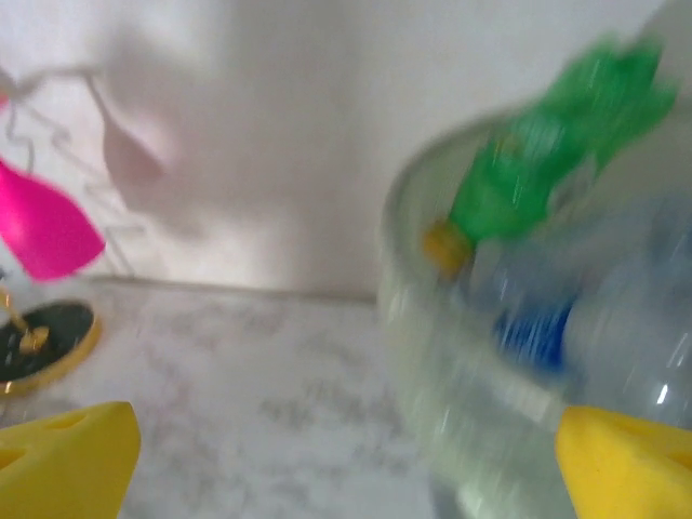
In the plane at right angles to the fingers, the tool must move to align with the green bottle at (540,162) by 10.0 centimetres to the right and 2.7 centimetres up.
The forward offset of the green bottle at (540,162) from the gripper's fingertips along the gripper's axis is 15.5 centimetres.
